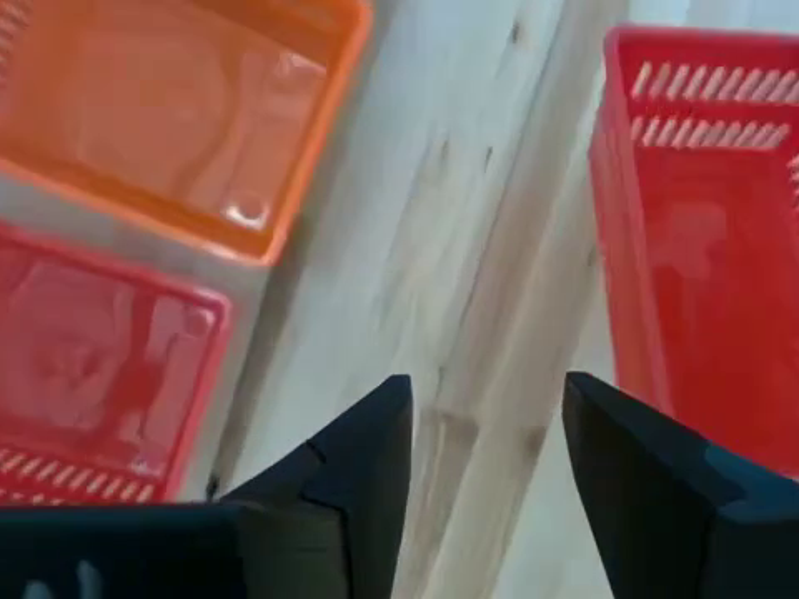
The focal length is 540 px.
With sorted(objs, key=lambda o: -o.x), would the orange basket at (150,105) appear before or after a detection at the image's centre column? Answer: after
If the camera had to dodge the orange basket at (150,105), which way should it dodge, right or left? Answer: right
